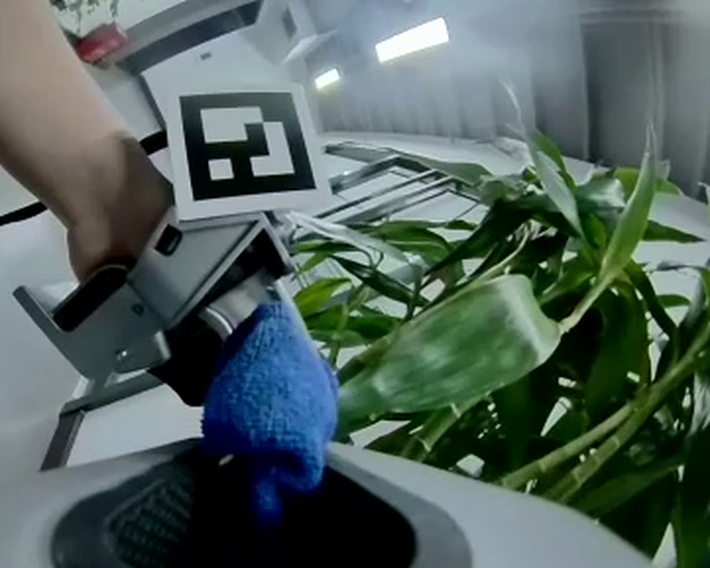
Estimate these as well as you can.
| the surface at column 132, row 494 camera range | 48 mm |
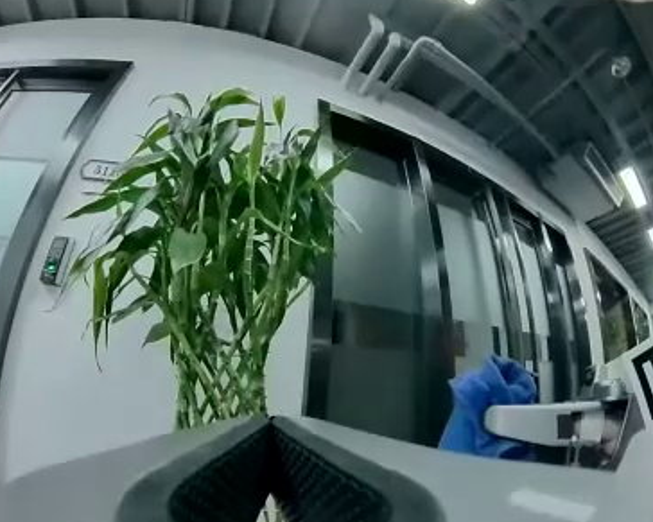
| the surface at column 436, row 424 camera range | 1154 mm |
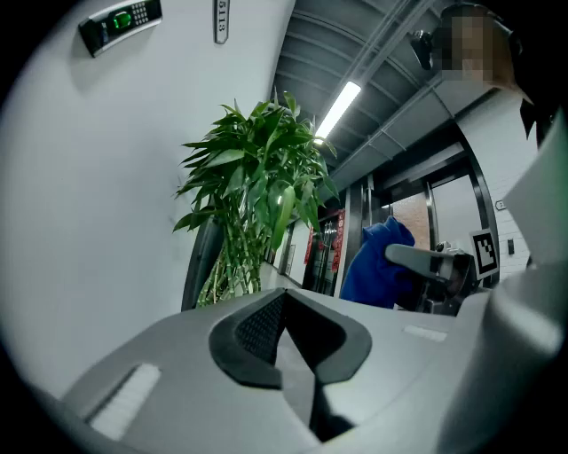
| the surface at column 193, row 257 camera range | 821 mm |
